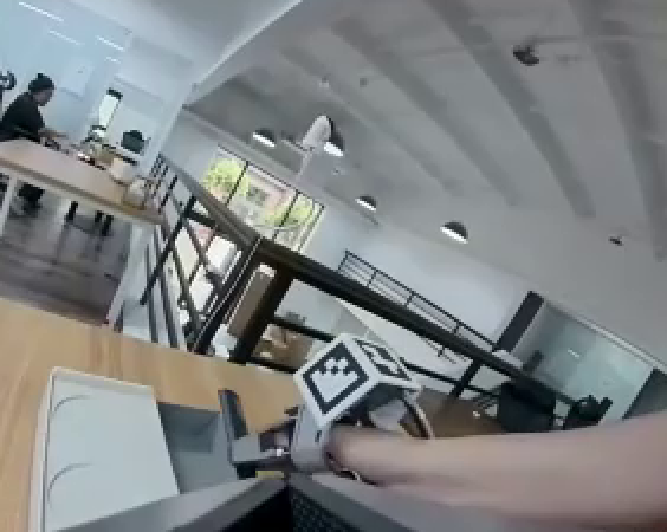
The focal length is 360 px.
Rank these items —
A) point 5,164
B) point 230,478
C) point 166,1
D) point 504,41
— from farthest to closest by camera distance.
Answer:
point 166,1 → point 504,41 → point 5,164 → point 230,478

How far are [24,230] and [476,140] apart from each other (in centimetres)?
551.4

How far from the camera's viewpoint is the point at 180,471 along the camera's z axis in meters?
0.40

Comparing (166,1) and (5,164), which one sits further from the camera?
(166,1)

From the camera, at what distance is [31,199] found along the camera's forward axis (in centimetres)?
271.0

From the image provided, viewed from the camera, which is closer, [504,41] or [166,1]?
[504,41]

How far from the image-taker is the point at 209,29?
440.1 cm

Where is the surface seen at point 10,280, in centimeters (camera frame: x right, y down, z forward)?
(-193.9, 5.3, 164.5)

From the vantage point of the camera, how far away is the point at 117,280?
8.349ft

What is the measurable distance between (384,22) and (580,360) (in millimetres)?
5995

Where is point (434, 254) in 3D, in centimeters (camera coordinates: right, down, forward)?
(192.2, -23.5, 682.8)

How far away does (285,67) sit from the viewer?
208.12 inches

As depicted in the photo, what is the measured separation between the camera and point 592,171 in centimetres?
405.6

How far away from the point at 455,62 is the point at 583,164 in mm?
2035

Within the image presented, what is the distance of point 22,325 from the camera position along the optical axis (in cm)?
45.2

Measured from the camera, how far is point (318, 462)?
26.8 centimetres

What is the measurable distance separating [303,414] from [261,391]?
18.70 inches

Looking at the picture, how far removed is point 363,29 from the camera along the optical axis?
12.639ft

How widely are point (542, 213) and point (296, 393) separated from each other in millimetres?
6356

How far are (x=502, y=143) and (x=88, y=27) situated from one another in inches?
224.22

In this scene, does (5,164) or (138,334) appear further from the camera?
(138,334)

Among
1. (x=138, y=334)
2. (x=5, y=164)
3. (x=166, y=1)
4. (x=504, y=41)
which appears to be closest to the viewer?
(x=5, y=164)

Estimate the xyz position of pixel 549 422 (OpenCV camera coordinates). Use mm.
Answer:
(1486, 1016, 2140)
